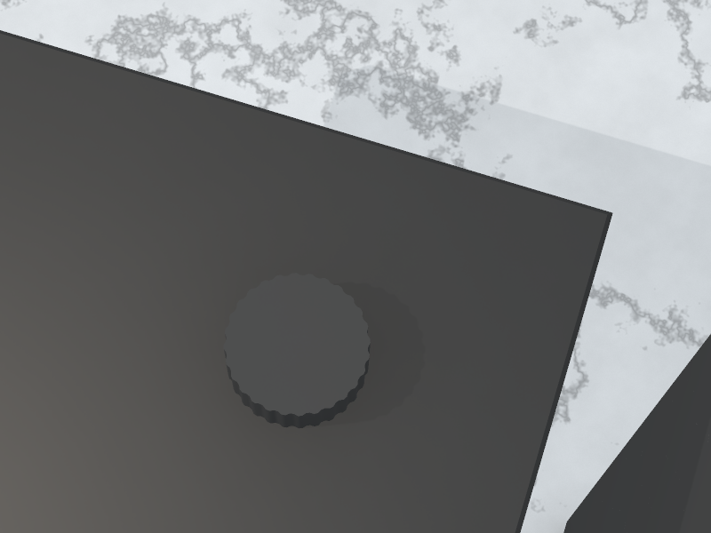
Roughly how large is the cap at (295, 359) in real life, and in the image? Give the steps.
Physical size: about 5.6 cm
Edge pixels: (292, 425), (301, 275)
Apparent size = sqrt((301 - 292)^2 + (425 - 275)^2) = 150 px
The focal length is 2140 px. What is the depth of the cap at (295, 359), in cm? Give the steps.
Distance from the camera = focal length * physical size / apparent size = 2140 * 5.6 / 150 = 79.9 cm
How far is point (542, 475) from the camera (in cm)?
159.1
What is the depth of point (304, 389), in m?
0.792
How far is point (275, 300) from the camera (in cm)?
80.1
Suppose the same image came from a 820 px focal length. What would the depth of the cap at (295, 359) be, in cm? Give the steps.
Distance from the camera = focal length * physical size / apparent size = 820 * 5.6 / 150 = 30.6 cm
